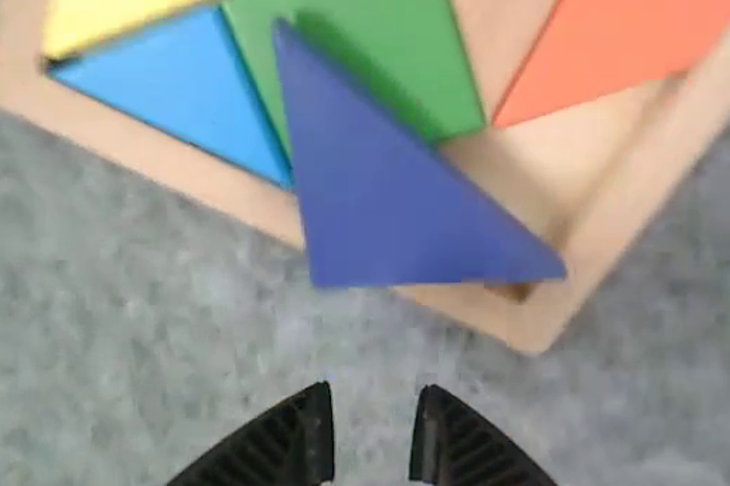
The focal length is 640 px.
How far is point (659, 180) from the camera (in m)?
0.119
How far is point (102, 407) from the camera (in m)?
0.170
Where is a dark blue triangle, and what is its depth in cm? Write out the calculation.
Location: (391, 199)
Edge pixels: (311, 276), (425, 143)
Size in pixels = √((425 − 311)² + (276 − 143)²) = 175 px
True size ≈ 3.3 cm
Depth = focal length × true size ÷ size in pixels = 640 × 3.3 ÷ 175 = 12.1 cm
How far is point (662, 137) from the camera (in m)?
0.115
